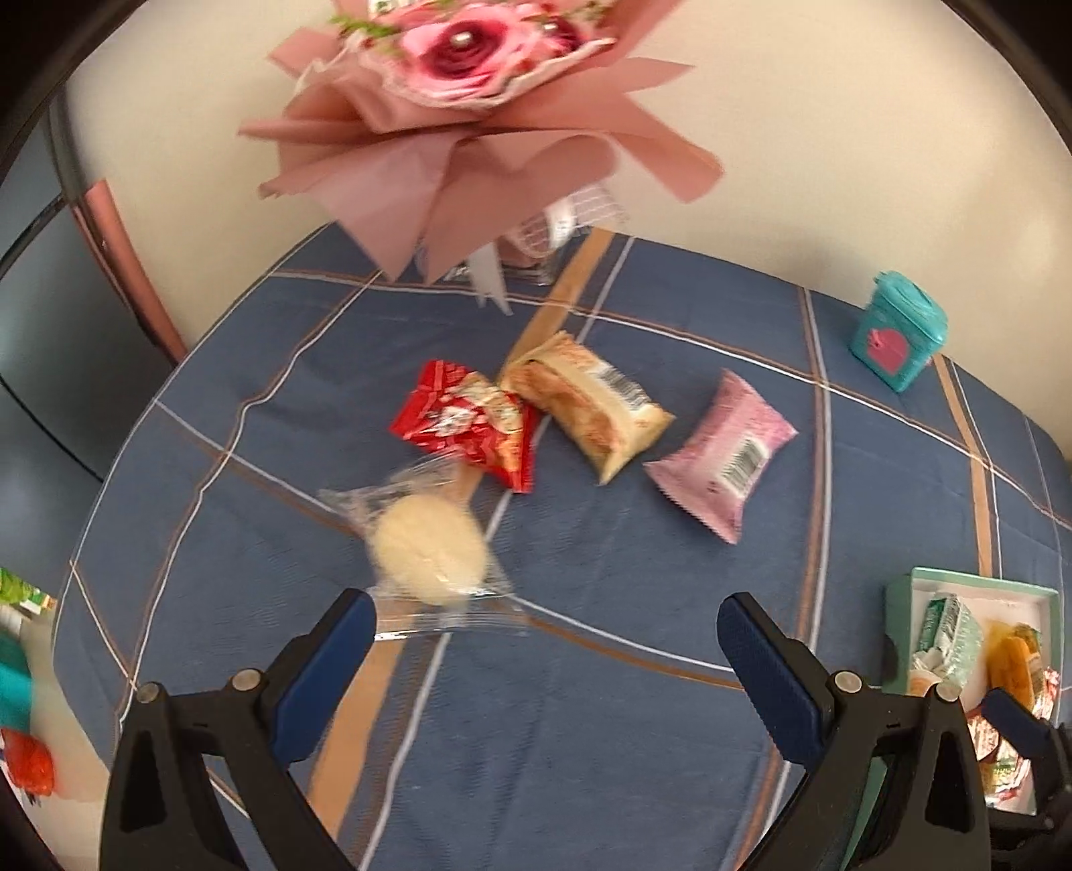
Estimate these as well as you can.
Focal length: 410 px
Please estimate the real-world length of the red packet near column 470, row 422, taking its longest visible dimension.
Answer: about 7.8 cm
Quick one: is the red packet near column 470, row 422 under 10 cm wide?
Answer: yep
What's the depth of the beige packet near column 590, row 402 in this frame?
Answer: about 22.6 cm
How long would a straight line from the red packet near column 470, row 422 to the pink packet near column 724, row 455 be?
Answer: about 14.1 cm
Which of the plaid cloth and the red packet near column 470, row 422 is at the front, depth-wise?
Answer: the plaid cloth
For this image, determine the depth of the pink packet near column 724, row 455.
Answer: about 21.0 cm
